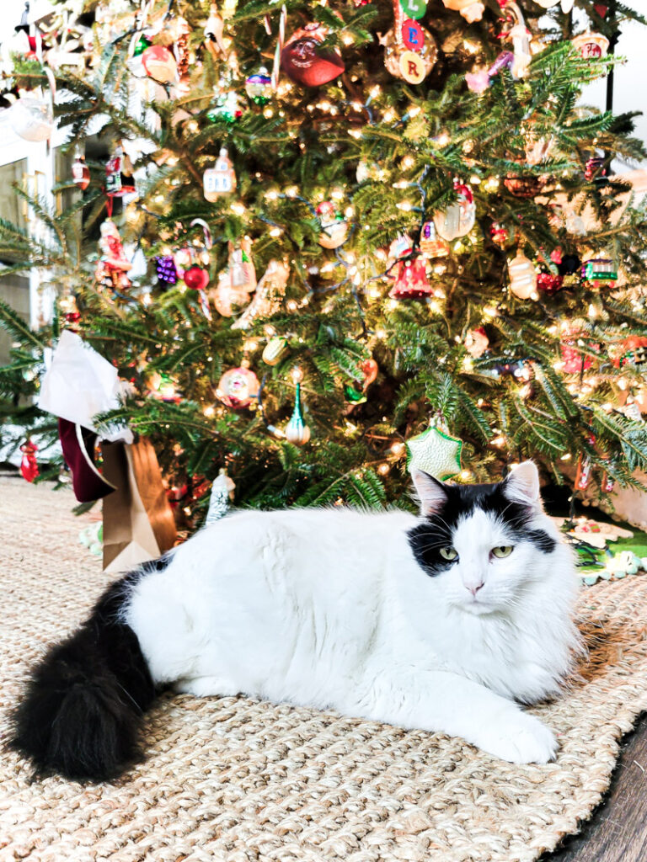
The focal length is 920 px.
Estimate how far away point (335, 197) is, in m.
1.73
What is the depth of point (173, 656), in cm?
117.5
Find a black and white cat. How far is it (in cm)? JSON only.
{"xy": [326, 625], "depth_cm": 116.3}
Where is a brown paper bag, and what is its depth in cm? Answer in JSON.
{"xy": [135, 508], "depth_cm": 170.3}
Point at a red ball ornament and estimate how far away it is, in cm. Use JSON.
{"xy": [311, 58], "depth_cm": 157.3}
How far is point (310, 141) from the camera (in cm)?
180.1
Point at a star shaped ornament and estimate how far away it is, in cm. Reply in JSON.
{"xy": [435, 454], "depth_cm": 126.9}
